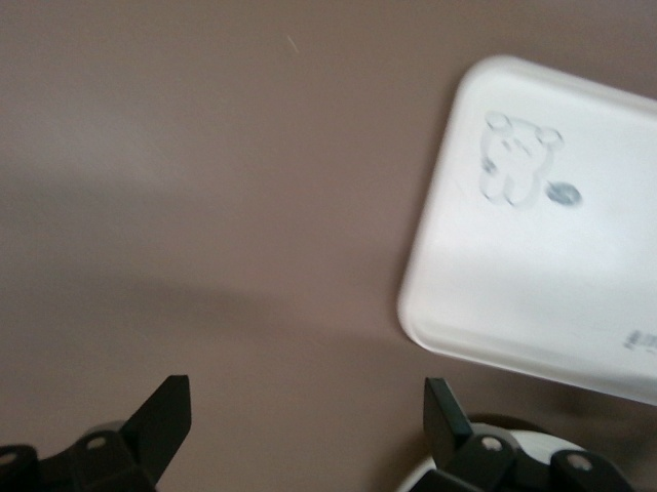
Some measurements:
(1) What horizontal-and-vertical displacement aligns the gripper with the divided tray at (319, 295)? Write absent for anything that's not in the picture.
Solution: absent
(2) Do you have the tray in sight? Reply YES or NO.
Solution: YES
